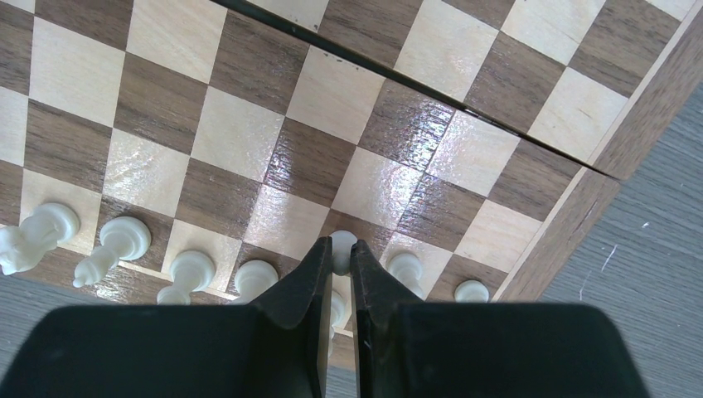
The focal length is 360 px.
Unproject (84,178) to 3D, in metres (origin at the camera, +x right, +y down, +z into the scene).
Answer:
(-0.109, -0.010, 0.147)

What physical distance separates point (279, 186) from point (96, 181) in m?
0.076

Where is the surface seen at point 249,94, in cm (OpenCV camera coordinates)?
(-3.7, -4.2, 13.6)

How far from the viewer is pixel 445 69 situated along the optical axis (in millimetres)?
135

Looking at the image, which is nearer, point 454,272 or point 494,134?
point 494,134

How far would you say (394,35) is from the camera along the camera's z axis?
13.0 centimetres

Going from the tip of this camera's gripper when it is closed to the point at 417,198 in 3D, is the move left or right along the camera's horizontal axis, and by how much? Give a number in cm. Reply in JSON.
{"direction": "right", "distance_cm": 3.3}

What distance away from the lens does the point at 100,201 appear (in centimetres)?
15.1

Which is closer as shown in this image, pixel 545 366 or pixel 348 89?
pixel 545 366

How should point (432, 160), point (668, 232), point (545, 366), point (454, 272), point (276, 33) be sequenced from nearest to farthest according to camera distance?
point (545, 366) < point (276, 33) < point (432, 160) < point (454, 272) < point (668, 232)

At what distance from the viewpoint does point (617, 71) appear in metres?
0.138

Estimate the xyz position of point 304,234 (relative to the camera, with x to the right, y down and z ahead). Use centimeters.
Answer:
(-1.9, 1.4, 16.0)

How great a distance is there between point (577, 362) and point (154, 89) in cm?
15.0

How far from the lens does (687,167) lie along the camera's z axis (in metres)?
0.182

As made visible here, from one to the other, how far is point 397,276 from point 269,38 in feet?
0.360

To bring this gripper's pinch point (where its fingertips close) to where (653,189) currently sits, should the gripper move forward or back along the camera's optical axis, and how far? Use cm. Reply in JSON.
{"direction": "forward", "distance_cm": 3.6}

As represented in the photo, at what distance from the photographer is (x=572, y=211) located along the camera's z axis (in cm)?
15.9

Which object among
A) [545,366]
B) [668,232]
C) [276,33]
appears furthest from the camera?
[668,232]

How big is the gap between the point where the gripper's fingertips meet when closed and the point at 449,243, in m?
0.052

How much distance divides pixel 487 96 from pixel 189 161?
4.79 inches

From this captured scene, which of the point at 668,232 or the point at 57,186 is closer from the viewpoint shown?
the point at 57,186

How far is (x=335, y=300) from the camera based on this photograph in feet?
0.554

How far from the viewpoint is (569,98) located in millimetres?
141

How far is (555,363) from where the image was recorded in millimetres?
30

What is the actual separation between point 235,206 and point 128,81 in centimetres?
6.1

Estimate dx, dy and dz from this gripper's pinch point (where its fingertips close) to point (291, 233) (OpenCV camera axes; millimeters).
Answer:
(-22, -5, 10)

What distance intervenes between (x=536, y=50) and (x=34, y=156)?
7.90 inches
